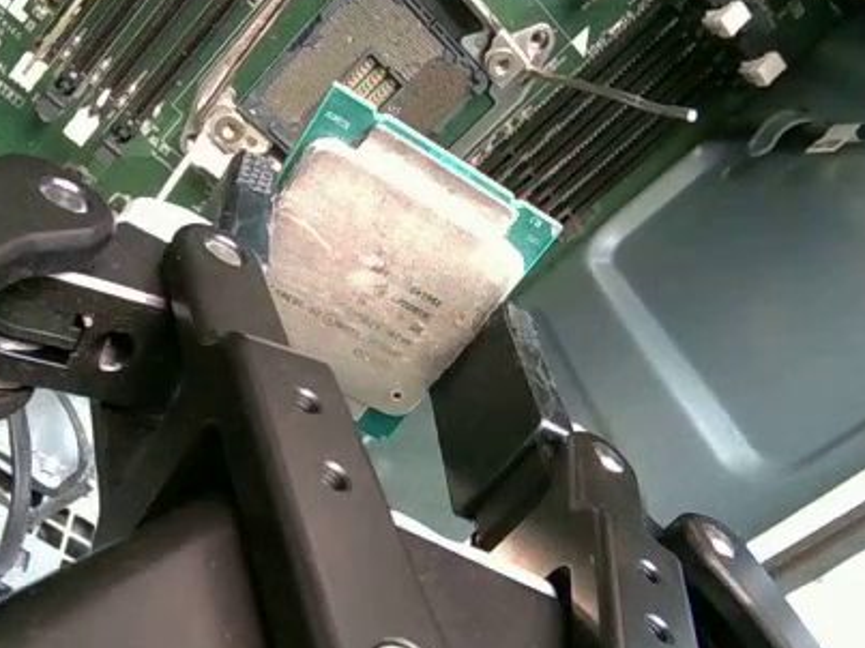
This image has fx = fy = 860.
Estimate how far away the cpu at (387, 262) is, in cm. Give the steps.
Actual size ≈ 4.5 cm
Edge pixels: (278, 169), (470, 334)
Size in the image = √((470 - 278)² + (334 - 169)²) = 253 px
Distance = focal length · actual size / size in the image = 860 · 4.5 / 253 = 15.3 cm
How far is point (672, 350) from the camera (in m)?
0.238
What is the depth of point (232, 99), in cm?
25.8
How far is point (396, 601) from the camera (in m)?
0.073
